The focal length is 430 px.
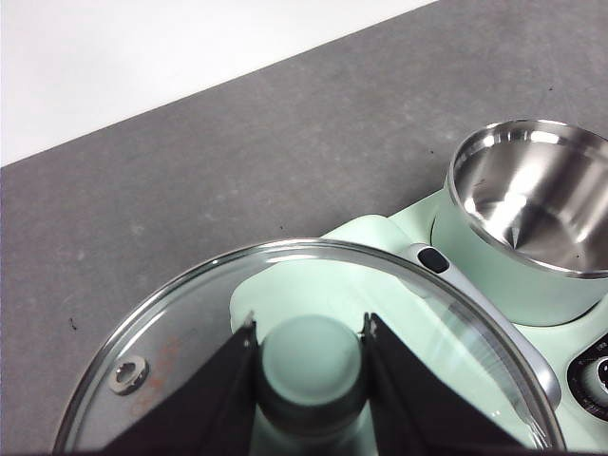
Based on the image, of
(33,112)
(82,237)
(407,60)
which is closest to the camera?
(82,237)

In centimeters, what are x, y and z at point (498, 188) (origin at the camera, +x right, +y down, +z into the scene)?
(17.7, -3.8, 41.0)

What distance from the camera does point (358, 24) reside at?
0.726 metres

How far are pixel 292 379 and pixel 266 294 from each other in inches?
3.12

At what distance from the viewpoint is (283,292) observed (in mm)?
186

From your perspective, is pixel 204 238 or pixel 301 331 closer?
pixel 301 331

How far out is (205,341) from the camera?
0.168m

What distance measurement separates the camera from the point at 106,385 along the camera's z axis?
151mm

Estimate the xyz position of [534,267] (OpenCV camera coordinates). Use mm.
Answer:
(154, 27, 299)

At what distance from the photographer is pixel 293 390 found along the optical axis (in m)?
0.105

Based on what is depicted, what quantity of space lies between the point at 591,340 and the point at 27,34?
2.060 ft

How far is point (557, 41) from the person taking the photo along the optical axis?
0.697m

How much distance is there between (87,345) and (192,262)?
125mm

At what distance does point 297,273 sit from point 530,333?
0.831 feet

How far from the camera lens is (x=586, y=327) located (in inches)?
14.05

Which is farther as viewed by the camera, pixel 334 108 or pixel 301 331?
pixel 334 108

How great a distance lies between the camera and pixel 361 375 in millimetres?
109

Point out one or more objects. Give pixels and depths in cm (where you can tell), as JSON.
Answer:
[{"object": "small steamer", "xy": [533, 205], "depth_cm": 41.8}, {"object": "glass lid", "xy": [180, 332]}]
